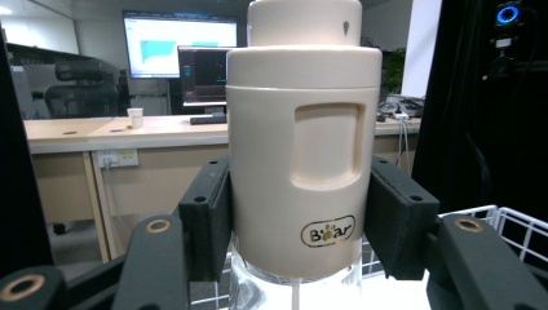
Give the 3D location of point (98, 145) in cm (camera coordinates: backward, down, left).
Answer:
(-124.9, -4.5, 78.4)

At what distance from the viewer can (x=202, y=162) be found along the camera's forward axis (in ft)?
4.640

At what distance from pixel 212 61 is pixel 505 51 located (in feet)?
4.459

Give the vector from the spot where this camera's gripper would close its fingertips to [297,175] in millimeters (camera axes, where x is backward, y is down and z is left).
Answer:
(45, -3, 4)

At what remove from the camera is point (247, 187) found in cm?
7.4

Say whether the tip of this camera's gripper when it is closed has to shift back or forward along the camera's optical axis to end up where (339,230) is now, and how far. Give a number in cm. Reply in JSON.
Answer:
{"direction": "back", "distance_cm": 4.1}

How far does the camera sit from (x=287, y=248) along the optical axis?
0.072m

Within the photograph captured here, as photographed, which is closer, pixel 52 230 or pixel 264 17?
pixel 264 17

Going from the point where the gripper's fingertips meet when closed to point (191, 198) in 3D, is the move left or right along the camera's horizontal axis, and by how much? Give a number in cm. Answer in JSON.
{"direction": "left", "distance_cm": 3.0}

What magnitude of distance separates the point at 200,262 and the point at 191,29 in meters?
3.992

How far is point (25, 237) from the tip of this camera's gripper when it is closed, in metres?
1.255

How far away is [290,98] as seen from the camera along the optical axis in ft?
0.204

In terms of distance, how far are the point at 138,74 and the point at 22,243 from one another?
3.142 metres

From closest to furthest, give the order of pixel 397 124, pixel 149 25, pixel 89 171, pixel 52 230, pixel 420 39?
pixel 89 171
pixel 397 124
pixel 52 230
pixel 420 39
pixel 149 25

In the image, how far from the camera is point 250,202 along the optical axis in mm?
74

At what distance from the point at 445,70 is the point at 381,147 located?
53.4 cm

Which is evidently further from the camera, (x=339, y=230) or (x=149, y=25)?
(x=149, y=25)

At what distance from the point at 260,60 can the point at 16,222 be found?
1.256m

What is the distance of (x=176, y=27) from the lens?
3.541 meters

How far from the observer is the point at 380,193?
79 millimetres

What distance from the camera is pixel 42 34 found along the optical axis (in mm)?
3814

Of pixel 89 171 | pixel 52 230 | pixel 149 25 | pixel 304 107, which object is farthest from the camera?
pixel 149 25

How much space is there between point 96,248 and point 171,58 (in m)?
2.693

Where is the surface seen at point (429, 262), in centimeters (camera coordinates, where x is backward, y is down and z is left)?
(-6.8, 2.6, -3.8)

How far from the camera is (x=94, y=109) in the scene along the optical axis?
2243 millimetres

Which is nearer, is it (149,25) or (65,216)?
(65,216)

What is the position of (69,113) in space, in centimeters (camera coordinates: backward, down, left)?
(-226.1, -34.4, 166.4)
